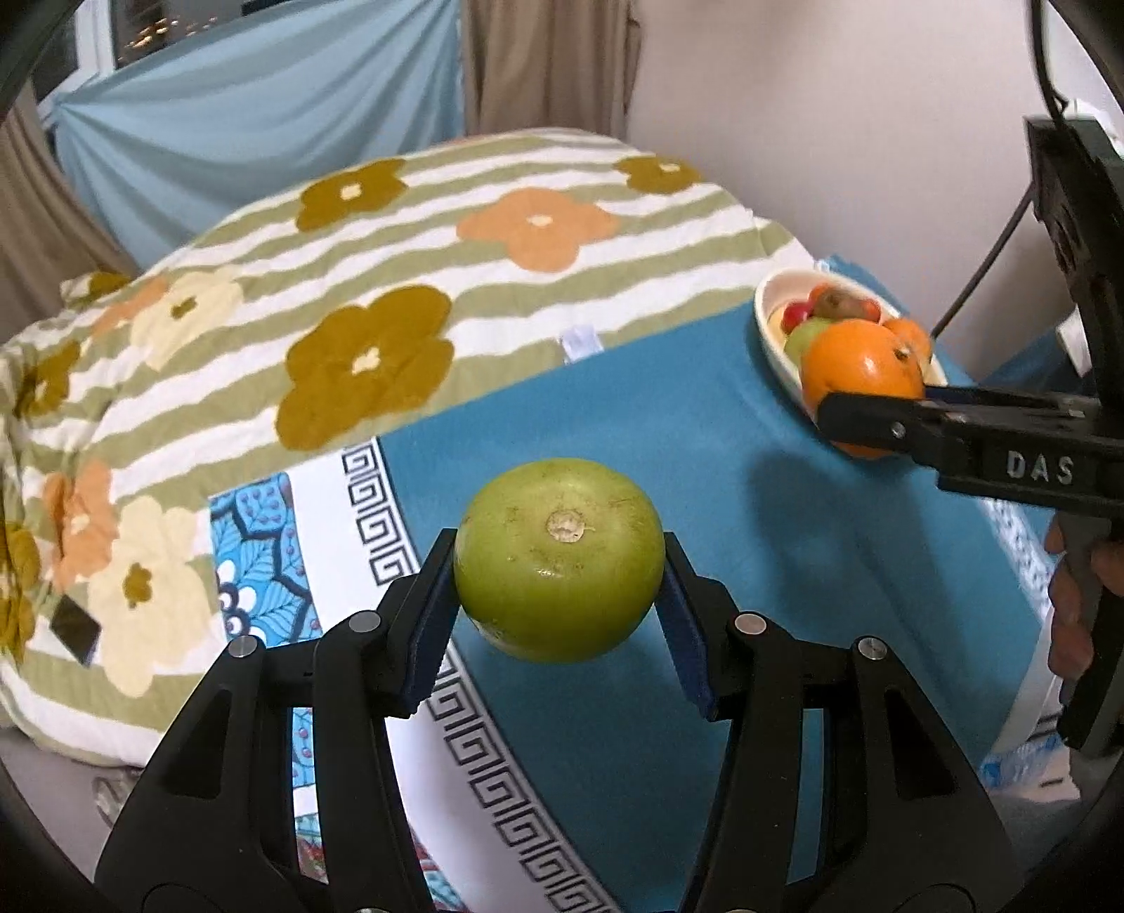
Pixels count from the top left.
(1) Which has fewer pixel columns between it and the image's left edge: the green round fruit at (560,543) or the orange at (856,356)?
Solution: The green round fruit.
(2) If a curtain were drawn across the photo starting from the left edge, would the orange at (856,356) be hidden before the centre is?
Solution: No.
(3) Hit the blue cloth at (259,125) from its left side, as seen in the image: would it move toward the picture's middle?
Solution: Yes.
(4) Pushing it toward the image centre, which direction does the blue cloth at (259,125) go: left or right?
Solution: Right.
